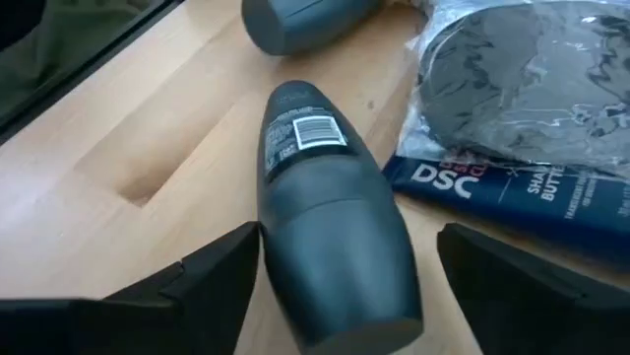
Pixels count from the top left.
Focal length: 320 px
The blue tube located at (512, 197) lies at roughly 11.0 centimeters from the camera.
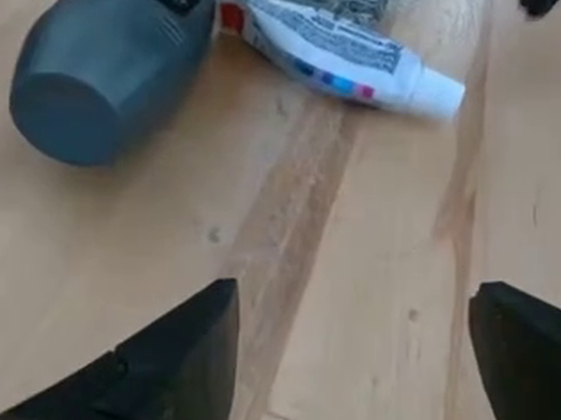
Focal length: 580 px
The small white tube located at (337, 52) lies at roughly 21.0 centimeters from the camera.
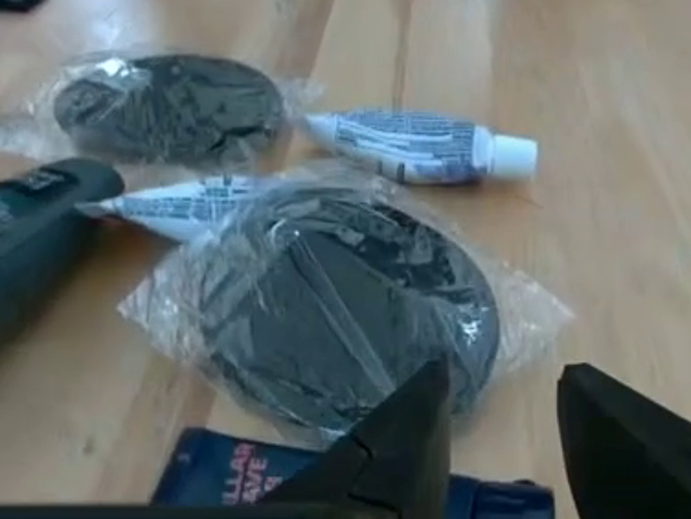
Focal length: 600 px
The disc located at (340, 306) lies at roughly 16.4 centimeters from the camera.
